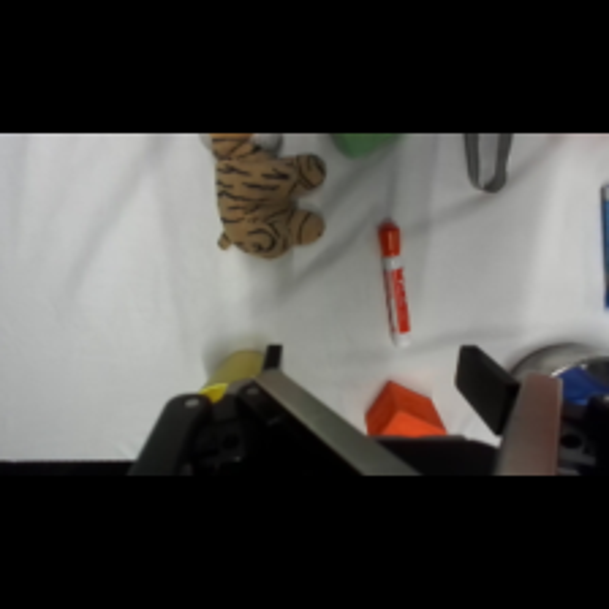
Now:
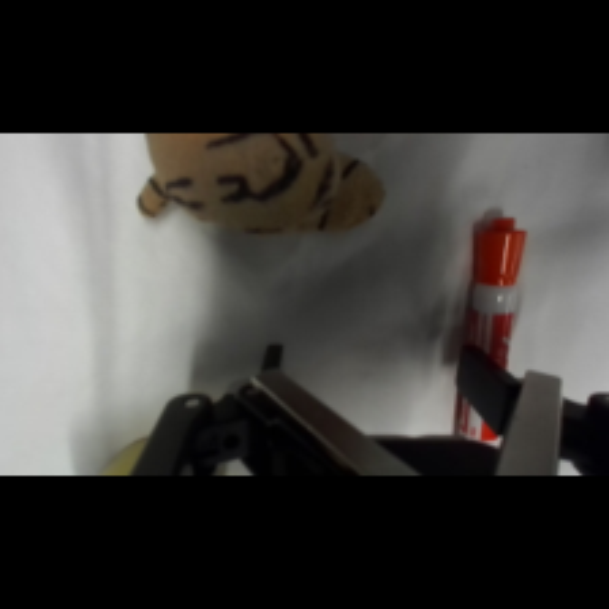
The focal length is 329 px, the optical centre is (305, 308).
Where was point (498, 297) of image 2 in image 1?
[392, 262]
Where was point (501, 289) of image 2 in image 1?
[393, 257]
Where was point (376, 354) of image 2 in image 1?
[340, 298]
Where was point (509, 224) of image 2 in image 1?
[392, 225]
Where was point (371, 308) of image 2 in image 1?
[333, 275]
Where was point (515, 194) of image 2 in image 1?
[394, 209]
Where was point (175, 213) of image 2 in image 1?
[233, 248]
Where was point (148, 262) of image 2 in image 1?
[225, 268]
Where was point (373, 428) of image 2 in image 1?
[345, 335]
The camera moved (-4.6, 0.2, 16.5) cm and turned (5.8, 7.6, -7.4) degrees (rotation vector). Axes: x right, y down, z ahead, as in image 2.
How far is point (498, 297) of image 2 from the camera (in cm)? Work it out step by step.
Match in image 1: (392, 262)
Lens distortion: small
Without the rotation = (392, 262) rotated by (-5.8, -7.6, 7.4) degrees = (349, 305)
Disparity in x = 349 - 498 = -149 px
Pixels from centre = 349 - 305 = 44 px
Depth = (focal length · move right - pixels from centre · move ahead) / disparity = (329 · (-4.6) - 44 · 16.5) / (-149) = (-1513.4 - 726) / (-149) = -2239.4 / (-149) = 15.0 cm
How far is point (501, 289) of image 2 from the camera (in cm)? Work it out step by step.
Match in image 1: (393, 257)
Lens distortion: small
Without the rotation = (393, 257) rotated by (-5.8, -7.6, 7.4) degrees = (351, 300)
Disparity in x = 351 - 501 = -150 px
Pixels from centre = 351 - 305 = 46 px
Depth = (focal length · move right - pixels from centre · move ahead) / disparity = (329 · (-4.6) - 46 · 16.5) / (-150) = (-1513.4 - 759) / (-150) = -2272.4 / (-150) = 15.1 cm
